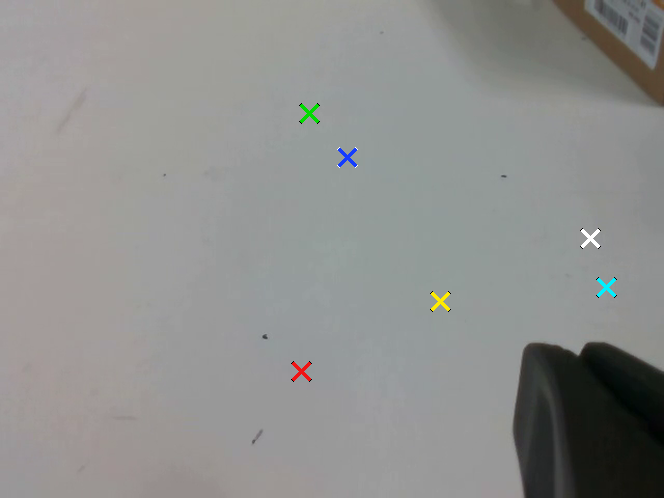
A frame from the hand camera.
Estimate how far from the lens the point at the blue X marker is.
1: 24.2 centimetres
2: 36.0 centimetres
2
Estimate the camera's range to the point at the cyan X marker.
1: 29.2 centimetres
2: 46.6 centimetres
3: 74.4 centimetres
1
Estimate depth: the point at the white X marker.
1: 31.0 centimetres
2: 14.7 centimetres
1
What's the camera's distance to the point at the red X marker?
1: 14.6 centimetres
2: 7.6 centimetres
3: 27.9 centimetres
3
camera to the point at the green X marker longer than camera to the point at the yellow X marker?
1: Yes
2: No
1
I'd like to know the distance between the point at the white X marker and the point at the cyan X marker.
3.0 centimetres
